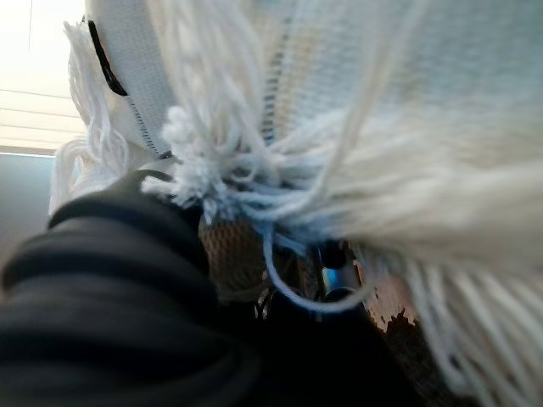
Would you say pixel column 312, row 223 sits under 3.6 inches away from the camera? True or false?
true
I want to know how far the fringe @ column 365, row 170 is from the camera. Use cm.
6.4 centimetres
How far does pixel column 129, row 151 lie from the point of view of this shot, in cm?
10.4 centimetres
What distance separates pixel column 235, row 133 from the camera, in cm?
7.2 centimetres
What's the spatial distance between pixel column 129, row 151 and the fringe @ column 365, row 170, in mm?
86 millimetres
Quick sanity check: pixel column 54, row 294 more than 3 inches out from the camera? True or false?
false
